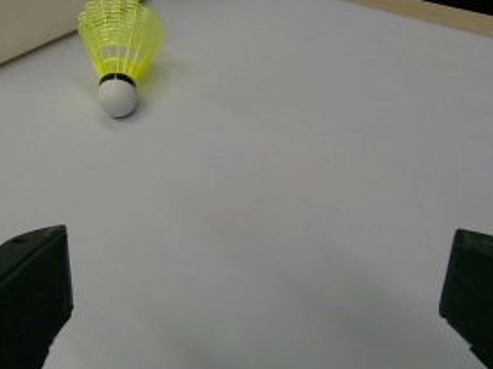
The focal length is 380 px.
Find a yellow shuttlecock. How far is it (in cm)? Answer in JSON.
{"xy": [119, 28], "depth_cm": 27.3}
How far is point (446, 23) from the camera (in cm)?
34.5
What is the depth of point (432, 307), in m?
0.169
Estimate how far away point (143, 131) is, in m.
0.266
